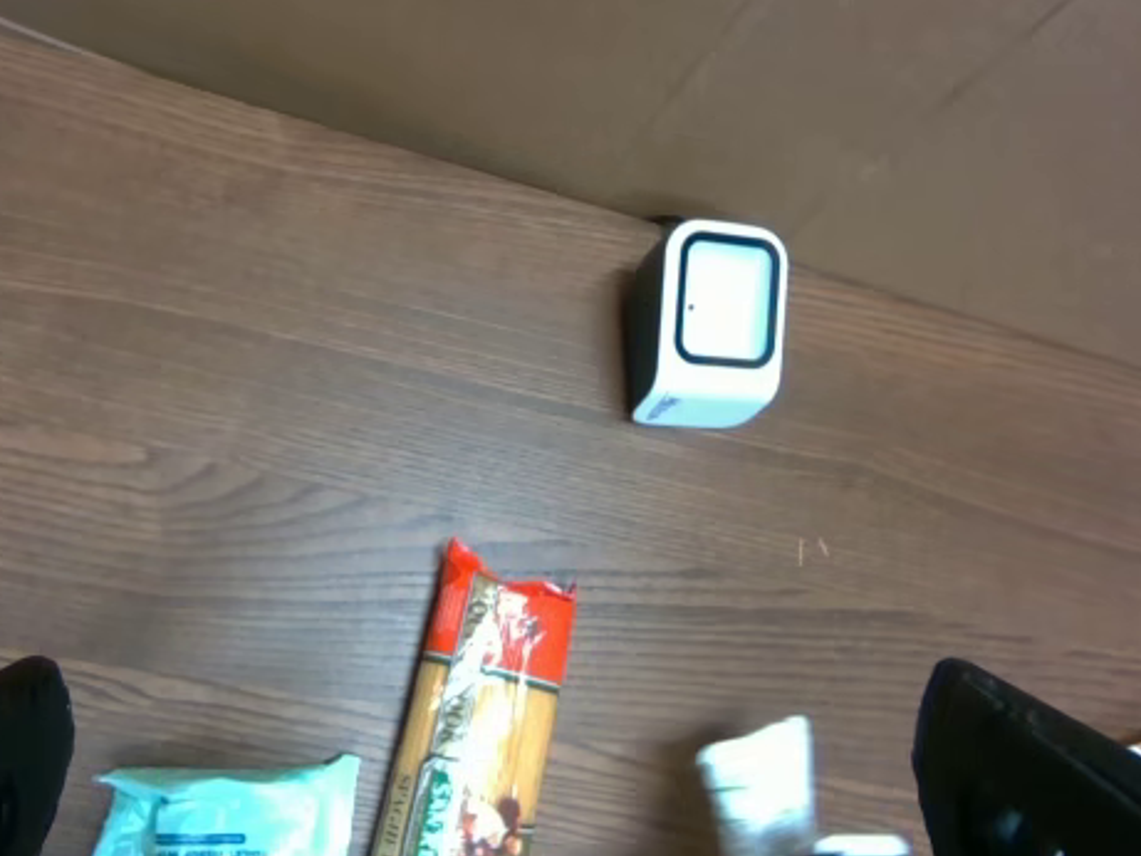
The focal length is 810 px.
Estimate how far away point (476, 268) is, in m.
0.57
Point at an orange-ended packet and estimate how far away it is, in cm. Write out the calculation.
Location: (459, 812)
Opposite edges: (412, 701), (549, 735)
Size in the image = √((549 - 412)² + (735 - 701)²) = 141 px
Actual size ≈ 8.1 cm
Depth = focal length × actual size / size in the image = 810 × 8.1 / 141 = 46.5 cm
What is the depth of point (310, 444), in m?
0.50
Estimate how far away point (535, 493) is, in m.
0.53
